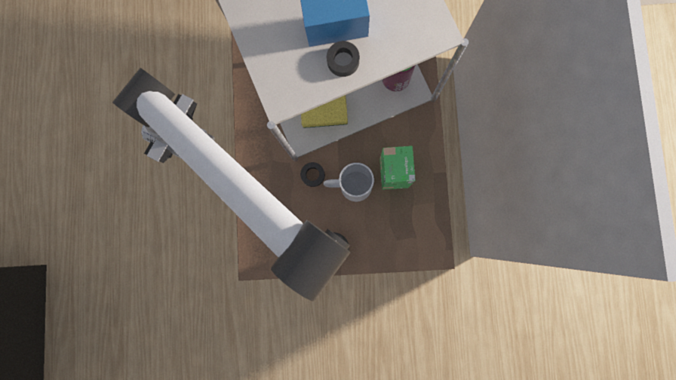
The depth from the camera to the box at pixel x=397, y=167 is ninety centimetres.
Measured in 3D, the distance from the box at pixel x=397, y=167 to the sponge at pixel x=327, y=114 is twenty-three centimetres.
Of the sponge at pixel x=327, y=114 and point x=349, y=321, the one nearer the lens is the sponge at pixel x=327, y=114.
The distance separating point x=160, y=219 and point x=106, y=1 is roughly one hundred two centimetres.
